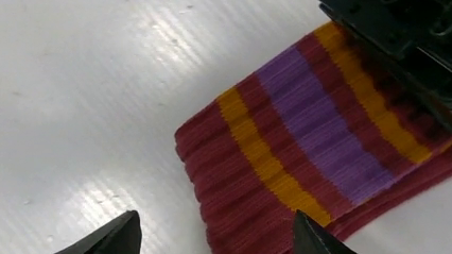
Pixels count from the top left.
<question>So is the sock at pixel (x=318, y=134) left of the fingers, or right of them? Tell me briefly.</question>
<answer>Easy: right.</answer>
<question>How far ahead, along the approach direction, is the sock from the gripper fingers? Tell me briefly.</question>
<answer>Roughly 50 mm ahead of the tips.</answer>
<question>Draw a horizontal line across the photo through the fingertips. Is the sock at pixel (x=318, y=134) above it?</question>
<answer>Yes.</answer>
